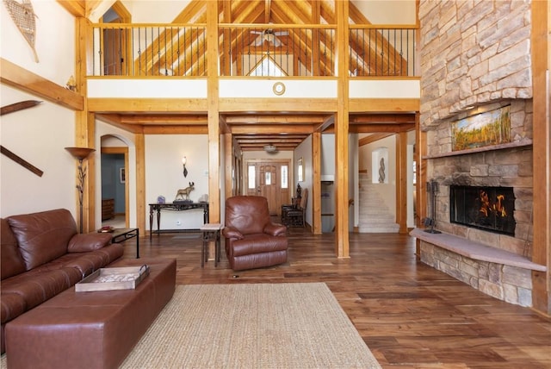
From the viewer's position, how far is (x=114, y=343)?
5.60 feet

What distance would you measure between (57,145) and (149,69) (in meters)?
2.77

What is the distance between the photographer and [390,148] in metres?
8.27

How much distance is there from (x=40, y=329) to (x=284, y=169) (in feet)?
30.8

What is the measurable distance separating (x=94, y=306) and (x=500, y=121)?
4.16 meters

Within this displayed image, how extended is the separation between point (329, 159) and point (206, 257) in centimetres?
412

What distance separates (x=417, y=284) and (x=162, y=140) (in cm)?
599

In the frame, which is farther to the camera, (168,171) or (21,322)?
(168,171)

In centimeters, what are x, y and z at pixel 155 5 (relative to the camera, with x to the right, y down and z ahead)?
(-253, -376, 566)

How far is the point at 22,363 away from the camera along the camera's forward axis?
163 centimetres

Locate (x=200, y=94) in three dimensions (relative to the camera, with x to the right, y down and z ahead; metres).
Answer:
(-1.21, -1.44, 4.31)

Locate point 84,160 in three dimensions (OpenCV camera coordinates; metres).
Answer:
(-3.01, -0.37, 4.25)

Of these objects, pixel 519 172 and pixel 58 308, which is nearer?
pixel 58 308

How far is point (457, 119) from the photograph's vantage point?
3.63 m

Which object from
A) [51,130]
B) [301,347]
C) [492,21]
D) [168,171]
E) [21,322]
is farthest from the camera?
[168,171]

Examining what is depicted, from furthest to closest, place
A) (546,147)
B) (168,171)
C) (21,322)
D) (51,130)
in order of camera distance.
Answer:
(168,171) → (51,130) → (546,147) → (21,322)

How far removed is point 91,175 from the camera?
4.32m

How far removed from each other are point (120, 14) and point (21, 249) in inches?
200

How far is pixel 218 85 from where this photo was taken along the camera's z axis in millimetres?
4305

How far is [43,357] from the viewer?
1628mm

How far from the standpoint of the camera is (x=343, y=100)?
4.39 metres

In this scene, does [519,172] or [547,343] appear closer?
[547,343]

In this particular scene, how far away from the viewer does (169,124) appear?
6.10 metres
